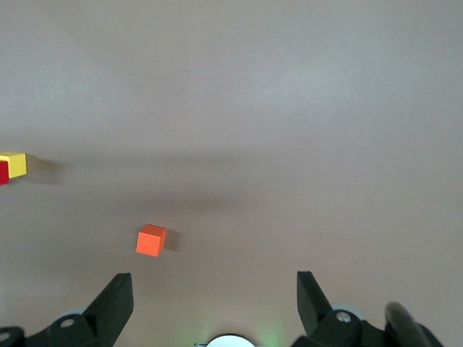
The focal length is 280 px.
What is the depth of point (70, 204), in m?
0.666
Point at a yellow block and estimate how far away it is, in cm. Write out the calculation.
Pixel: (17, 159)
Opposite edges: (13, 152), (13, 177)
Size in the image = 177 - 152 = 25 px
Actual size ~ 5.7 cm
Distance = focal length * actual size / size in the image = 280 * 5.7 / 25 = 63.8 cm
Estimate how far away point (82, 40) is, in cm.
58.5
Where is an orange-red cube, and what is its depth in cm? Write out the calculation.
Pixel: (152, 236)
Opposite edges: (147, 254), (154, 225)
Size in the image = sqrt((154 - 147)**2 + (254 - 225)**2) = 30 px
Actual size ~ 6.5 cm
Distance = focal length * actual size / size in the image = 280 * 6.5 / 30 = 60.7 cm
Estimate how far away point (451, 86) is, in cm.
54.9
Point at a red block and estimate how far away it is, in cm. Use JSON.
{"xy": [3, 164], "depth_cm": 59.2}
